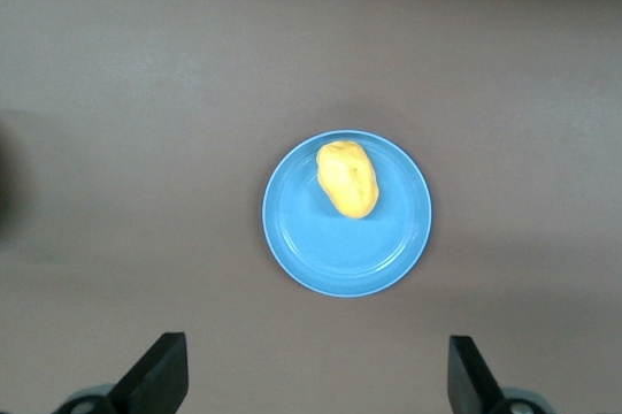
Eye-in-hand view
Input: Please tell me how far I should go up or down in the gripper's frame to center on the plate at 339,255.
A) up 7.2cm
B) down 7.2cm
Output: B)
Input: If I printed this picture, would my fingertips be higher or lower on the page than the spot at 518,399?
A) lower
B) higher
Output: B)
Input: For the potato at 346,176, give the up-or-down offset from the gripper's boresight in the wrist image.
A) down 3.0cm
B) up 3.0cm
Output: B)
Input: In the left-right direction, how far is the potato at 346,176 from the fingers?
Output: Right 0.9cm
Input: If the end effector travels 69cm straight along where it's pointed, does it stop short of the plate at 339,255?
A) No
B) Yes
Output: A)
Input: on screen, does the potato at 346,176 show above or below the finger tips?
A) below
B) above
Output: B)
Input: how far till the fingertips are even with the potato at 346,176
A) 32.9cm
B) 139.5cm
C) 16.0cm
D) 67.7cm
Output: A)
